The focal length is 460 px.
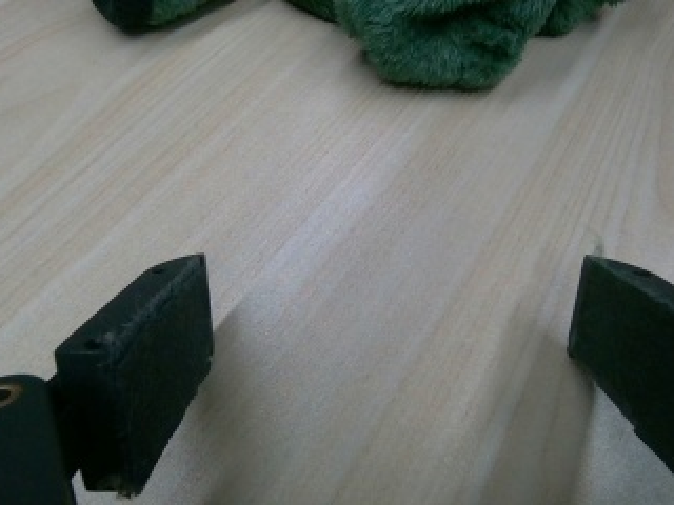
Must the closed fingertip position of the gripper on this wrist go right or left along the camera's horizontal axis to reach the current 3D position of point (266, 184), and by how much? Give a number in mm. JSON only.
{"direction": "left", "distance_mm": 33}

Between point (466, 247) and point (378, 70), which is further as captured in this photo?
point (378, 70)

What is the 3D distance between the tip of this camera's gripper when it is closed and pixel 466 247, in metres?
0.020

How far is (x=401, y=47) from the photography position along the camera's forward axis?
130 millimetres

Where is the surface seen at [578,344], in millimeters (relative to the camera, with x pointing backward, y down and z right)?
(-96, 20, 52)

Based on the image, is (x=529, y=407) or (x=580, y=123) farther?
(x=580, y=123)

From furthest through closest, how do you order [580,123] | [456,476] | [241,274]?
1. [580,123]
2. [241,274]
3. [456,476]

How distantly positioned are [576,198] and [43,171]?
0.146 meters

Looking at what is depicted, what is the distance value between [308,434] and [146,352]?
0.042m

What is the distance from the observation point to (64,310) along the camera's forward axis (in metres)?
0.108

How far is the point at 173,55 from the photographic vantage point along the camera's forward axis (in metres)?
0.150

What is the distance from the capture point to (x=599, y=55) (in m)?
0.147

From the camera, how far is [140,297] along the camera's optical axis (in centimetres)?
7.1

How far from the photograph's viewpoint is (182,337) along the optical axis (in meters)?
0.077

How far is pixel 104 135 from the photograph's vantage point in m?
0.134

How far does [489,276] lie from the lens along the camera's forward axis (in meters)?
0.110

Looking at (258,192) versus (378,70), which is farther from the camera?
(378,70)

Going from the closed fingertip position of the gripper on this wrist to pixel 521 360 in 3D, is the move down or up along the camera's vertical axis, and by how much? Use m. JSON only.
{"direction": "down", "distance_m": 0.018}

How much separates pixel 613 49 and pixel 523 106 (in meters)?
0.044

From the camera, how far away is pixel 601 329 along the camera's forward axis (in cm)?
7.8

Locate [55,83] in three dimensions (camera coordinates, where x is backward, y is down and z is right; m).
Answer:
(-0.144, -0.053, -0.088)

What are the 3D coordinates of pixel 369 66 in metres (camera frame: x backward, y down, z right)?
(-0.146, -0.060, 0.011)

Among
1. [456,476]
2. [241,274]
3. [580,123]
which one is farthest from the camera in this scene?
[580,123]

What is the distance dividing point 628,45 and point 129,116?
163mm

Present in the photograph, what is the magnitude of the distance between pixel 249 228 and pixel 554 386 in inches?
3.18

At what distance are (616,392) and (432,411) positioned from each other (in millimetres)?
35

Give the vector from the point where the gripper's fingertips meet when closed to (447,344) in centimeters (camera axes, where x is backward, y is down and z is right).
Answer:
(1.0, 1.4, 1.1)
